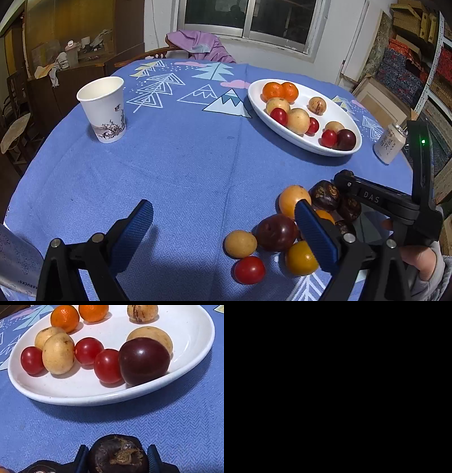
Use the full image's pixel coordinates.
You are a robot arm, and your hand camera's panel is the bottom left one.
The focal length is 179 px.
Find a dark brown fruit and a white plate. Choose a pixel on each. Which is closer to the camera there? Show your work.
Dark brown fruit: at (117, 465), depth: about 10.3 cm
White plate: at (193, 323), depth: about 19.3 cm
Comparison: 10.3 < 19.3
Closer: dark brown fruit
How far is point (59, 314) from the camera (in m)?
0.23
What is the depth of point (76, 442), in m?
0.14
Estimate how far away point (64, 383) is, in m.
0.18
